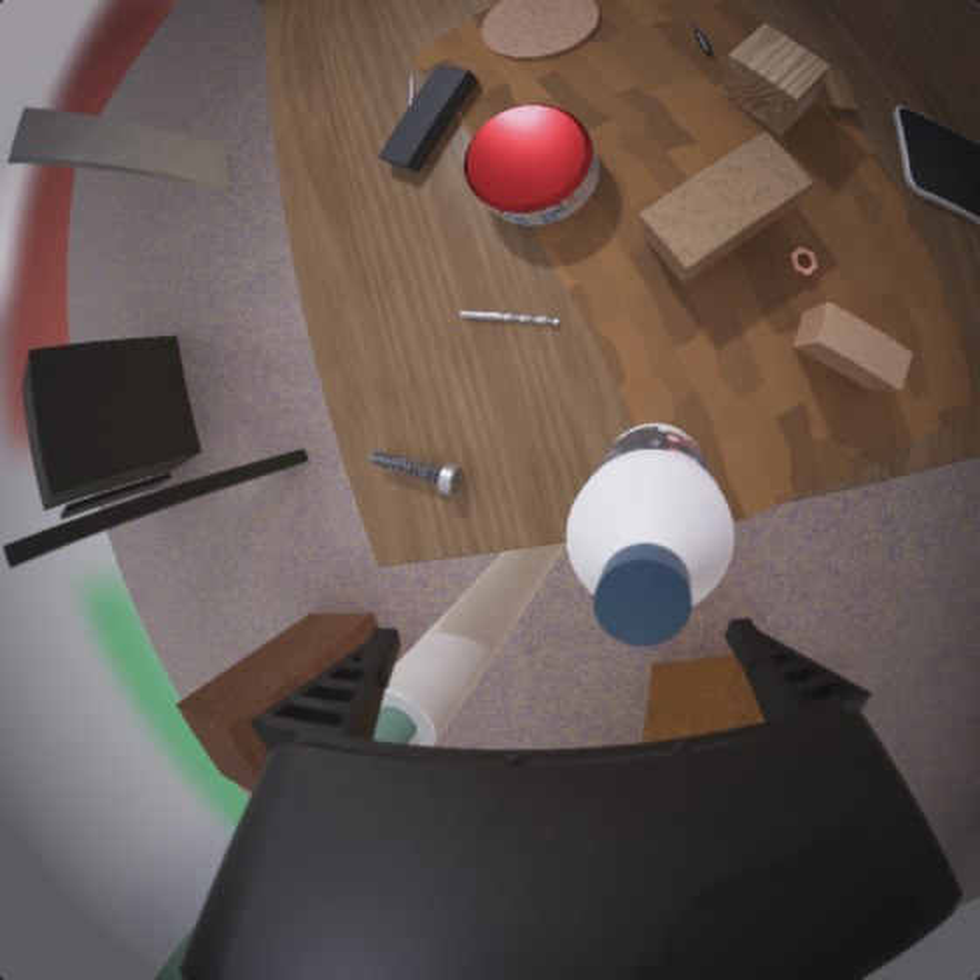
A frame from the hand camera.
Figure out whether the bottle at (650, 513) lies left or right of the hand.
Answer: right
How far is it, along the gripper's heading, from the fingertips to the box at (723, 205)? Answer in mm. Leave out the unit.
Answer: 124
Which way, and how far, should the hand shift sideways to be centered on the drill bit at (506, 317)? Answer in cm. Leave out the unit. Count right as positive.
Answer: -2.3
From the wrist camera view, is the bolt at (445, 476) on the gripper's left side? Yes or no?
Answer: yes
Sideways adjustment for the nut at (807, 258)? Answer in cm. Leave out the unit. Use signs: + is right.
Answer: 16.5
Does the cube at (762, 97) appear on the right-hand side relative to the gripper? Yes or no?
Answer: yes
